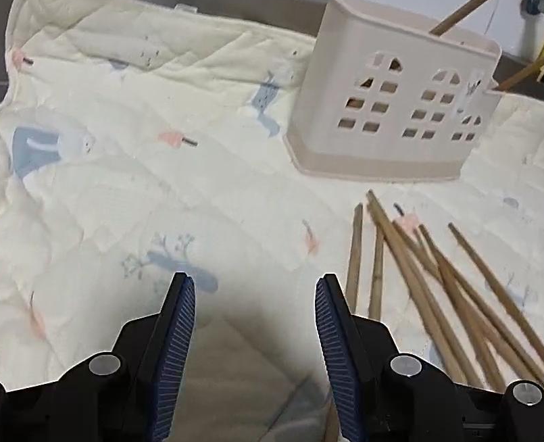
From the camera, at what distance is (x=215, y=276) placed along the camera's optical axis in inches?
9.95

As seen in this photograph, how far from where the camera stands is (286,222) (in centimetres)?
30.3

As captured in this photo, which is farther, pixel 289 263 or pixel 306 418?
pixel 289 263

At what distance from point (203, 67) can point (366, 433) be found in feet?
1.202

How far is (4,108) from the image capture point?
0.287m

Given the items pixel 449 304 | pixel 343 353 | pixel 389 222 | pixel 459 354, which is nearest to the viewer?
pixel 343 353

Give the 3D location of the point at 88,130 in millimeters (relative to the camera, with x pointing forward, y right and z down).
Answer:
(310, -150, -72)

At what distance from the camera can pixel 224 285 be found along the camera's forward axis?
0.821 ft

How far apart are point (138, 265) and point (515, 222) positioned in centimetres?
36.3

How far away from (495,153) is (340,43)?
12.59 inches

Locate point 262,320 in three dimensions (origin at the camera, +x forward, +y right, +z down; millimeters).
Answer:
(240, -5, 58)

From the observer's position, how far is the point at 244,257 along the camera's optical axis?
27.0 centimetres

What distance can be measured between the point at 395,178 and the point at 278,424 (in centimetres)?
25.4

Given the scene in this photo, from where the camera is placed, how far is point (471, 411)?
0.069 meters

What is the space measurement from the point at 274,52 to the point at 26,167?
0.250 m

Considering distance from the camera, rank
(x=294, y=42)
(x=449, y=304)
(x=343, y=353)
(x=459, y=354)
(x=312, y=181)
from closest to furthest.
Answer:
(x=343, y=353) < (x=459, y=354) < (x=449, y=304) < (x=312, y=181) < (x=294, y=42)

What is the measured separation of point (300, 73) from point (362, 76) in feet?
0.405

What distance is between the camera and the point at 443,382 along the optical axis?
7.4 cm

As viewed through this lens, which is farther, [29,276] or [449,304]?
[449,304]

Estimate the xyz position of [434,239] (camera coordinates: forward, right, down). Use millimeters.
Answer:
(329, 135, 17)

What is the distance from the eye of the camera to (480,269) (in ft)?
1.031

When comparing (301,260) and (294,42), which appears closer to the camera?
(301,260)

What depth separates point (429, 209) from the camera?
357 mm
